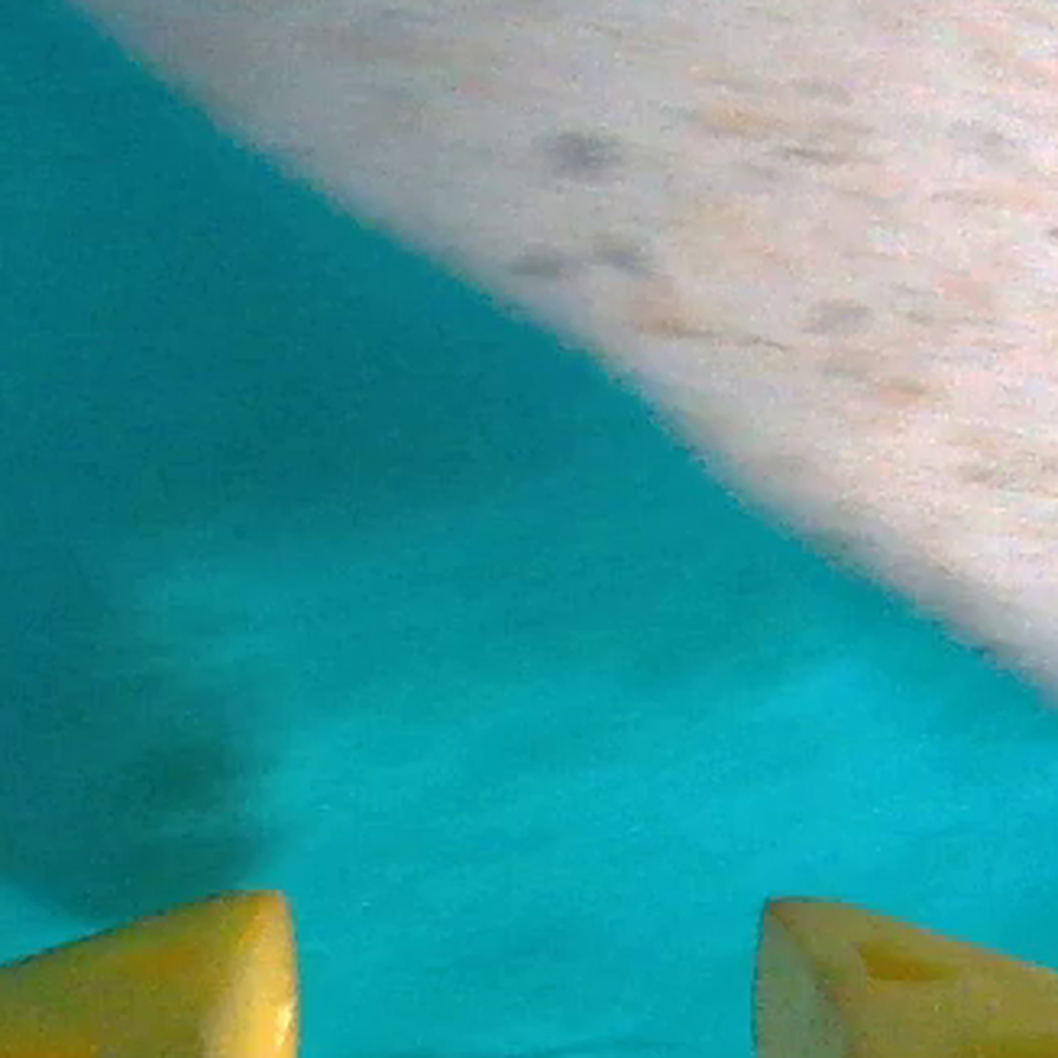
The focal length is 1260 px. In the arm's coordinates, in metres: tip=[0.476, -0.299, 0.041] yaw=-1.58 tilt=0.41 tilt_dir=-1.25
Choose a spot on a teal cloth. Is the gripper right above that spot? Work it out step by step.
Teal cloth: pixel (85, 541)
Where the gripper would land: (432, 809)
Error right in the image ≈ -0.026 m
Error up in the image ≈ 0.031 m
Image right, in the arm's axes = (cos(yaw), sin(yaw)) = (cos(-1.58), sin(-1.58)) = (-0.009, -1.000)
Image up, in the arm's axes = (-sin(yaw), cos(yaw)) = (1.000, -0.009)
Move = error right × image right + error up × image up = -0.026 × (-0.009, -1.000) + 0.031 × (1.000, -0.009) = (0.031, 0.026) m
Goal = tip + move = (0.476, -0.299) + (0.031, 0.026) = (0.507, -0.273) m
Distance to move = √(0.031² + 0.026²) = 0.040 m
Lined up (within 0.02 m)? 0.040 ≥ 0.02, so no
